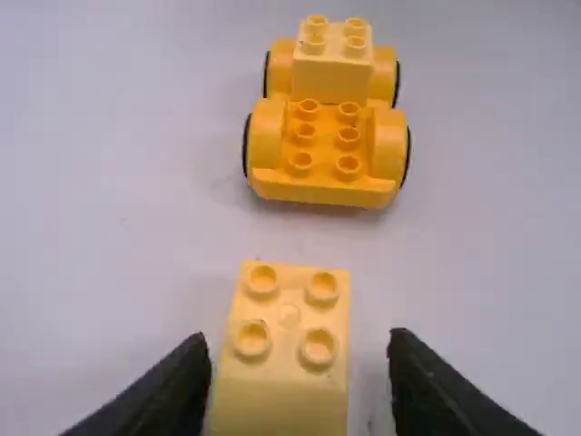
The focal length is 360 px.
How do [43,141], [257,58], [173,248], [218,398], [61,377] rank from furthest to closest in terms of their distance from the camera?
[257,58] > [43,141] > [173,248] > [61,377] > [218,398]

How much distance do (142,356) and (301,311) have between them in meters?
0.052

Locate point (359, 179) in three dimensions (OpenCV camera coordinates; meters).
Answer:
(0.021, -0.015, 0.123)

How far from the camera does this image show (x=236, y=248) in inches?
5.13

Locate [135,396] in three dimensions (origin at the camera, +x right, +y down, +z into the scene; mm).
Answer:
(-28, 30, 61)

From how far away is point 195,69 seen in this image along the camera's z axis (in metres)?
0.203

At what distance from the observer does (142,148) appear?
161 mm

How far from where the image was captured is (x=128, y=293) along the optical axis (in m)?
0.118

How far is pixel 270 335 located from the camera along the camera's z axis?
8.7 centimetres

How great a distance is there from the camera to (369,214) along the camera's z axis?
0.141 meters

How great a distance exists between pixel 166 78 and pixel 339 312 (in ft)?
0.553

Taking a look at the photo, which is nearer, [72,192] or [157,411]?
[157,411]

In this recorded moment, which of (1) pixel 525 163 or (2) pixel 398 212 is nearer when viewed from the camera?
(2) pixel 398 212

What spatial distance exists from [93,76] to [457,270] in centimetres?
20.9

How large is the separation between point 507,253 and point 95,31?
26.8cm

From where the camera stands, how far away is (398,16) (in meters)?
0.253

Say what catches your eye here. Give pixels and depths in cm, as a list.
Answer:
- paler block (332, 73): 13.8 cm
- yellow block (290, 319): 9.2 cm

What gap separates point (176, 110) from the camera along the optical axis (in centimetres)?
17.9
